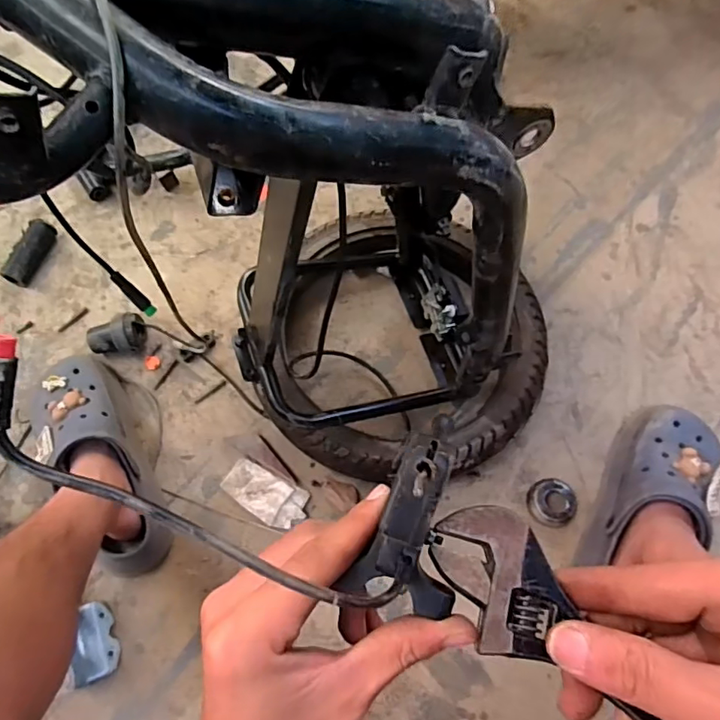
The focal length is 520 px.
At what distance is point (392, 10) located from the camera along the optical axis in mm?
289

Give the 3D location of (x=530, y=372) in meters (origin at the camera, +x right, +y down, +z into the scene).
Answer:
(0.193, 0.018, 0.639)

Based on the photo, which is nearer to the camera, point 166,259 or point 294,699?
point 294,699

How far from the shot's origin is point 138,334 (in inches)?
25.67

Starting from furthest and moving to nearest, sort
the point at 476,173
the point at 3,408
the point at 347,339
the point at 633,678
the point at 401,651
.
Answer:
the point at 347,339 → the point at 476,173 → the point at 401,651 → the point at 633,678 → the point at 3,408

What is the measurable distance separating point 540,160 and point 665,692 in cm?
81.1

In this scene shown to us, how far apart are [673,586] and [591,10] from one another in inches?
43.17

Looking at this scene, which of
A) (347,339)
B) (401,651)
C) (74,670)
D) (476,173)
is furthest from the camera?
(347,339)

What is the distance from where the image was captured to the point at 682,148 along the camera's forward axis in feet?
2.911

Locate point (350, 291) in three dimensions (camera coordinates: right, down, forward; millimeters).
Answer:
(-20, -92, 742)

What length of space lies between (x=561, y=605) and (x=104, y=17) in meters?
0.284

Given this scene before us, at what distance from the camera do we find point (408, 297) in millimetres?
735

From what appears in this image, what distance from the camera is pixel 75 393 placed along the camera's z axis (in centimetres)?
58.1

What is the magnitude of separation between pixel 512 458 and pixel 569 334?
19.5 centimetres

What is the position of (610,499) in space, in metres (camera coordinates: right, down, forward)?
(0.279, 0.162, 0.623)

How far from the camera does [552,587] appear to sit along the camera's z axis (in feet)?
0.693

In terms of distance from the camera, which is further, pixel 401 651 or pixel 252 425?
pixel 252 425

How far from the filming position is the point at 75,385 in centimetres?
59.1

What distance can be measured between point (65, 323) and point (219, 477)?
1.009ft

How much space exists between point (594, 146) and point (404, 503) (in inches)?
33.58

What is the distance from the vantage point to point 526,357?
645 mm

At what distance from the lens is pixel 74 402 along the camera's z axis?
1.883ft

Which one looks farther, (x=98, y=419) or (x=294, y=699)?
(x=98, y=419)
